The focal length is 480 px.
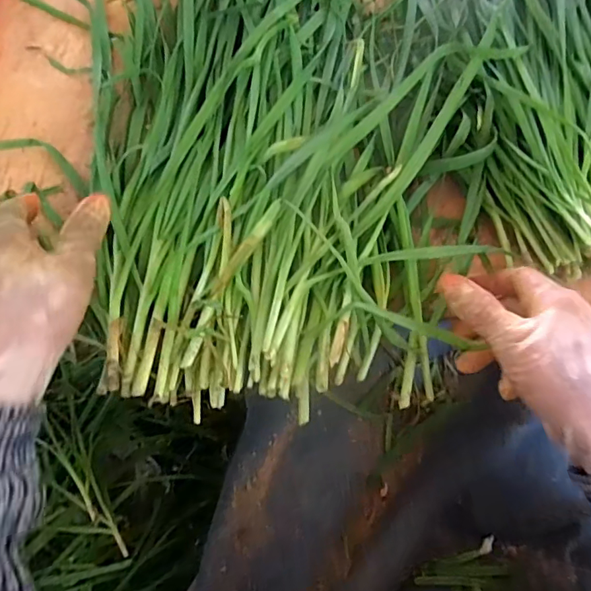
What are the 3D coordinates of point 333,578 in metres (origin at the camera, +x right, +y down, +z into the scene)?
(0.026, 0.188, 0.348)

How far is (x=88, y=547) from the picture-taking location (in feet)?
1.473

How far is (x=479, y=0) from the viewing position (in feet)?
1.351

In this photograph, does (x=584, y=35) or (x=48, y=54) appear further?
(x=48, y=54)

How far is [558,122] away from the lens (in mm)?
328

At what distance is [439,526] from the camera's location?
14.76 inches

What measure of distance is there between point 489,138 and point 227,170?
0.654 feet

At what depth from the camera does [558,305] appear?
26.5cm

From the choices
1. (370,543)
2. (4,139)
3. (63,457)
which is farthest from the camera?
(63,457)

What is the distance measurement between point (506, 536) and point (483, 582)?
3.6cm

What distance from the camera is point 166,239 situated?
1.082 feet

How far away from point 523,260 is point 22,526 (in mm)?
340

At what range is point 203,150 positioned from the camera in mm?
352

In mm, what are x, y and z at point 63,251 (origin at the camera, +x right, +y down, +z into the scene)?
(-123, -25, 257)

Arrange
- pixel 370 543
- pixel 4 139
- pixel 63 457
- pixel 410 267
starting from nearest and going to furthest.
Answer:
pixel 410 267, pixel 370 543, pixel 4 139, pixel 63 457

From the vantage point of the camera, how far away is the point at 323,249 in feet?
1.018

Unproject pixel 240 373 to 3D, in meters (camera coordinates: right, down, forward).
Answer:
(-0.033, 0.045, 0.300)

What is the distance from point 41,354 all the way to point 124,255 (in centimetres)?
10.3

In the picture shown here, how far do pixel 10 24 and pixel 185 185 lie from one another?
28.6 cm

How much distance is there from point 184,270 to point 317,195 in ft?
0.337

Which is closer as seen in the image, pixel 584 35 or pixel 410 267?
pixel 410 267

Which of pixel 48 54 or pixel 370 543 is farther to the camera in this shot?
pixel 48 54

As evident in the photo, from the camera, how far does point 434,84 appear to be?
1.232 feet
